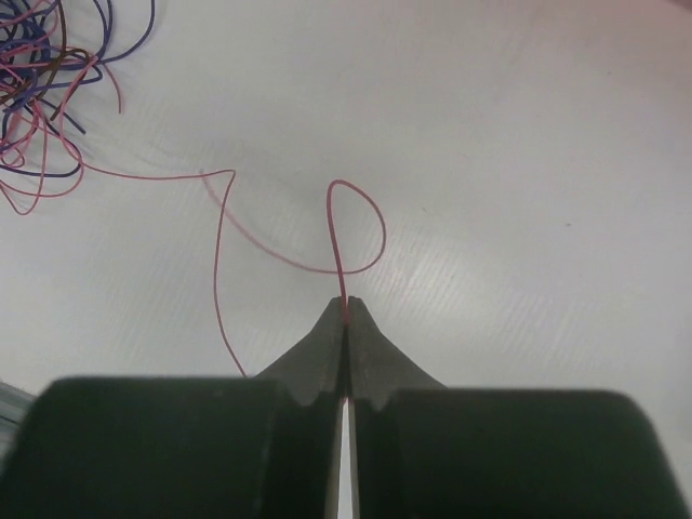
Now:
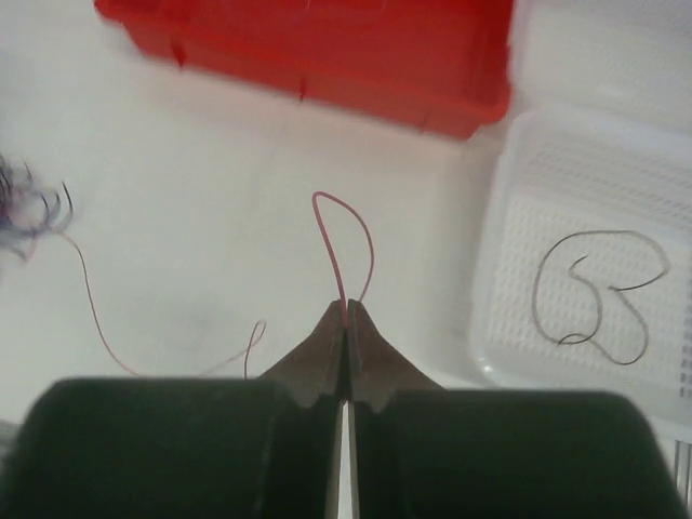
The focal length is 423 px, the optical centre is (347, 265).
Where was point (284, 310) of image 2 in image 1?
[492, 326]
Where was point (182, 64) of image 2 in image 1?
out of view
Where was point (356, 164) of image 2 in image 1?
[650, 99]
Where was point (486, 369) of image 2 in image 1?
out of view
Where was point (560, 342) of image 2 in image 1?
out of view
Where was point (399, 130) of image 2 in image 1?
out of view
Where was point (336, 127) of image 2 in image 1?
[634, 18]
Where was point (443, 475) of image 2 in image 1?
on the gripper
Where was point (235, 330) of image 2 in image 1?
[417, 344]
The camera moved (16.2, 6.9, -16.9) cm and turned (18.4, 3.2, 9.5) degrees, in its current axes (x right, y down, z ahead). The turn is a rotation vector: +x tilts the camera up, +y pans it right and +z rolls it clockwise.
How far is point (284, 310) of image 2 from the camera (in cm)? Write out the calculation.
In image 1: (492, 326)
Lens distortion: small
Corrected for the turn = (492, 326) rotated by (-18.4, -3.2, -9.5) degrees = (499, 447)
Parallax in x = 499 - 284 = 215 px
Pixels from centre = 499 - 347 = 152 px
Depth = (focal length * move right - pixels from centre * move ahead) / parallax = (423 * 16.2 - 152 * (-16.9)) / 215 = (6852.6 - (-2568.8)) / 215 = 9421.4 / 215 = 43.8 cm
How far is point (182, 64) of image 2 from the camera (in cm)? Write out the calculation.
In image 1: out of view, so can't triangulate
Depth: about 48.8 cm
